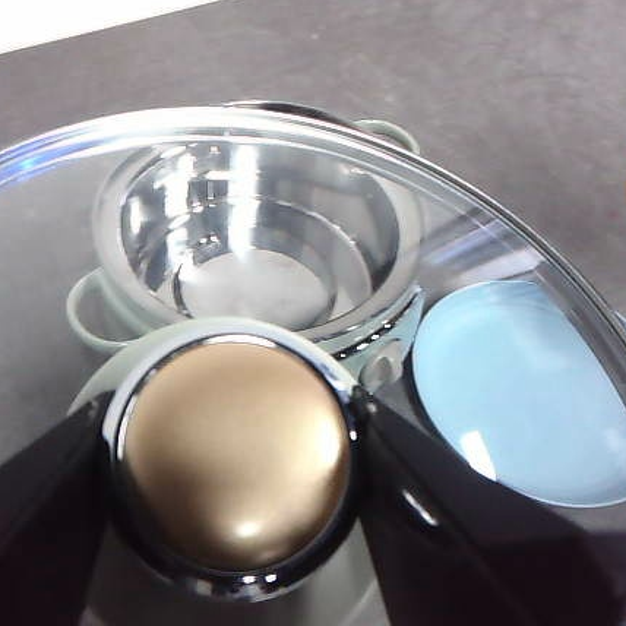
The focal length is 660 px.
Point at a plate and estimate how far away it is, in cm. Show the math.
Pixel: (521, 392)
Edge pixels: (450, 295), (591, 507)
Apparent span = sqrt((591 - 450)^2 + (507 - 295)^2) = 255 px
True span ≈ 18.8 cm
Distance = focal length * true span / apparent span = 660 * 18.8 / 255 = 48.7 cm
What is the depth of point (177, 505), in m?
0.101
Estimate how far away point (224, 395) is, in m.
0.107
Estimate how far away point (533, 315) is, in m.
0.565
